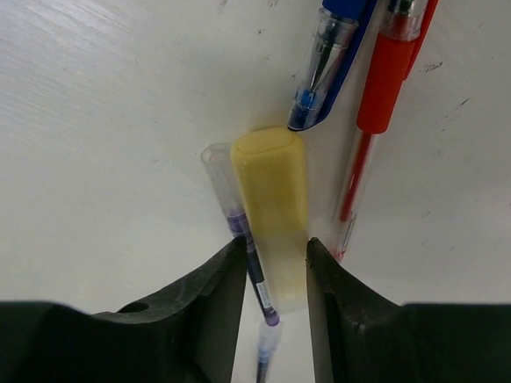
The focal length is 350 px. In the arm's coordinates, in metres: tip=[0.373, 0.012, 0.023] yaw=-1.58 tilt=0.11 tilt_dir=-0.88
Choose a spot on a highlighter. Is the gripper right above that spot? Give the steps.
Highlighter: pixel (268, 157)
Where the gripper would land: (275, 243)
Offset right in the image ≈ 0.000 m
Offset up in the image ≈ 0.051 m
Image right, in the arm's axes = (cos(yaw), sin(yaw)) = (cos(-1.58), sin(-1.58)) = (-0.009, -1.000)
Image up, in the arm's axes = (-sin(yaw), cos(yaw)) = (1.000, -0.009)
Move = offset right * image right + offset up * image up = 0.000 * (-0.009, -1.000) + 0.051 * (1.000, -0.009) = (0.051, 0.000) m
Target = tip + move = (0.373, 0.012) + (0.051, 0.000) = (0.424, 0.012) m
Length of the move = sqrt(0.051^2 + 0.000^2) = 0.051 m
Lined up (within 0.02 m)? 0.051 >= 0.02, so no
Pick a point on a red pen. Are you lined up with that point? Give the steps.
Red pen: pixel (405, 25)
Where the gripper would land: (275, 243)
Offset right in the image ≈ 0.036 m
Offset up in the image ≈ 0.088 m
Image right, in the arm's axes = (cos(yaw), sin(yaw)) = (cos(-1.58), sin(-1.58)) = (-0.009, -1.000)
Image up, in the arm's axes = (-sin(yaw), cos(yaw)) = (1.000, -0.009)
Move = offset right * image right + offset up * image up = 0.036 * (-0.009, -1.000) + 0.088 * (1.000, -0.009) = (0.088, -0.037) m
Target = tip + move = (0.373, 0.012) + (0.088, -0.037) = (0.461, -0.025) m
Length of the move = sqrt(0.088^2 + (-0.037)^2) = 0.095 m
Lined up (within 0.02 m)? 0.095 >= 0.02, so no
